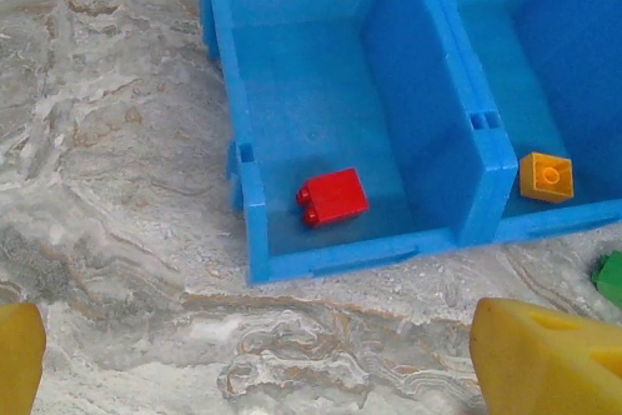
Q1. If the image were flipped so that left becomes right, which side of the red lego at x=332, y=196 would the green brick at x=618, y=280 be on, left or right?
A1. left

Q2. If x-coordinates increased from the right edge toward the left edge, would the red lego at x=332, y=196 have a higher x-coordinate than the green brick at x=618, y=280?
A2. yes

